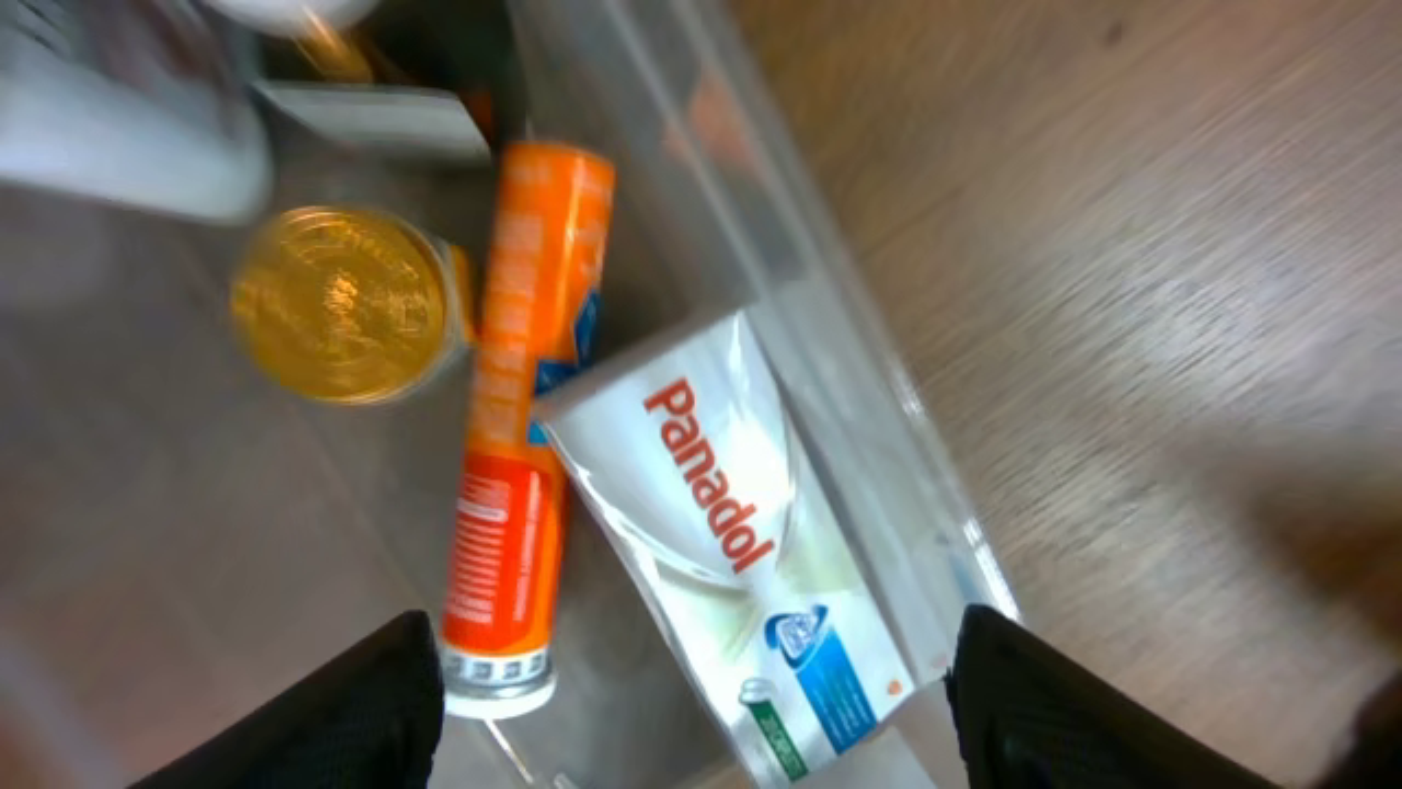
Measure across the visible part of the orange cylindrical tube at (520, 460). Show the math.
True size: about 13.9 cm
Opposite edges: (490, 716), (559, 146)
Size in the image = sqrt((559 - 490)^2 + (716 - 146)^2) = 574 px
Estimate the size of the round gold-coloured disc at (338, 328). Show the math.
True size: about 3.9 cm
Opposite edges: (338, 209), (338, 402)
Size in the image = 402 - 209 = 193 px
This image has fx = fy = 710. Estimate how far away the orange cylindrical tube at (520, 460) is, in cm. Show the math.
Depth = focal length * true size / size in the image = 710 * 13.9 / 574 = 17.2 cm
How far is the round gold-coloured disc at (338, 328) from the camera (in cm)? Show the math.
Depth = focal length * true size / size in the image = 710 * 3.9 / 193 = 14.3 cm
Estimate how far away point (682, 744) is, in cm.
22.0
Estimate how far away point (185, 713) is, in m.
0.202
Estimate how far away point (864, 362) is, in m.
0.214
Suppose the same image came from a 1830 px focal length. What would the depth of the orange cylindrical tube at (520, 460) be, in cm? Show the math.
Depth = focal length * true size / size in the image = 1830 * 13.9 / 574 = 44.3 cm
